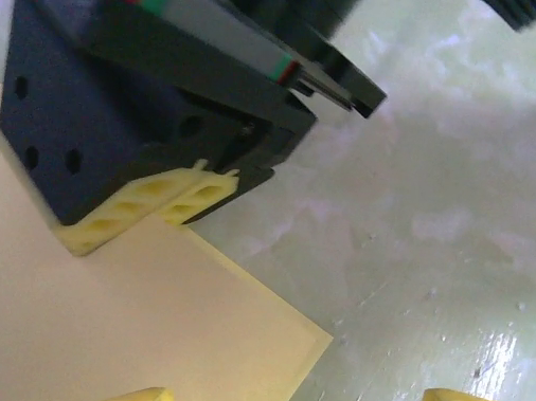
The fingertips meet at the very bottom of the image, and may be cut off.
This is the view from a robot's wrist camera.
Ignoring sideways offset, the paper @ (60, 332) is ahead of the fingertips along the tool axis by 4.4 cm.
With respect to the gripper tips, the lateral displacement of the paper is 8.4 cm to the left.
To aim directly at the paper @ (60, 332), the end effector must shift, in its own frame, down.
